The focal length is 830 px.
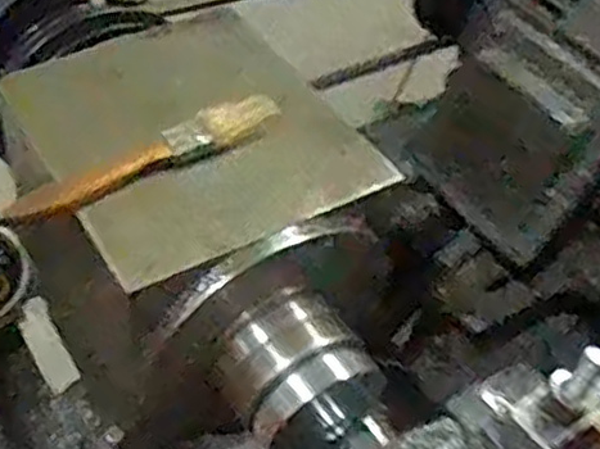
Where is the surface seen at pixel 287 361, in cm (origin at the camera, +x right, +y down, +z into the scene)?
(-0.7, 6.5, 40.2)

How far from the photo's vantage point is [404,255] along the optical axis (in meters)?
0.691

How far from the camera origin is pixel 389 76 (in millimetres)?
753

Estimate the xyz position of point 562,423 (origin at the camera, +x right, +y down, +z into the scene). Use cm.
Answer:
(12.1, 9.4, 41.6)

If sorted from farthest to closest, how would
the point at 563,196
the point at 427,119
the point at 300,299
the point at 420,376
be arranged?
the point at 427,119 → the point at 420,376 → the point at 563,196 → the point at 300,299

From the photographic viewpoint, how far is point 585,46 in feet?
1.944

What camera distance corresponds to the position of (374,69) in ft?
2.464

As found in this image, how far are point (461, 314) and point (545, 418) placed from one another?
0.734 ft

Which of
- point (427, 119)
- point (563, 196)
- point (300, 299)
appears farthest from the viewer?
point (427, 119)

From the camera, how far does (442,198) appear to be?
0.690m

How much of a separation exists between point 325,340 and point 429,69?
1.355 feet

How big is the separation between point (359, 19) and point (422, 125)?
0.112m

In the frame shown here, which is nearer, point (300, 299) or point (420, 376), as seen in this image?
point (300, 299)

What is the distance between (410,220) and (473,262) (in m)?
0.067

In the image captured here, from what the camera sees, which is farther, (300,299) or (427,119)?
(427,119)

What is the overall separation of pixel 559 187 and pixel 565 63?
84 mm

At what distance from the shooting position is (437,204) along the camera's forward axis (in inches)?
27.21

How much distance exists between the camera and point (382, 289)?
680mm

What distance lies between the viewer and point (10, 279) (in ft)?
2.205

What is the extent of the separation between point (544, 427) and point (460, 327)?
222mm

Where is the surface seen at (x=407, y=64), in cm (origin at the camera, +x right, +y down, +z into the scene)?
(9.2, -14.1, 76.0)

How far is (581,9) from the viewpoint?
0.609 metres

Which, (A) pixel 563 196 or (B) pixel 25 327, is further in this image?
(B) pixel 25 327
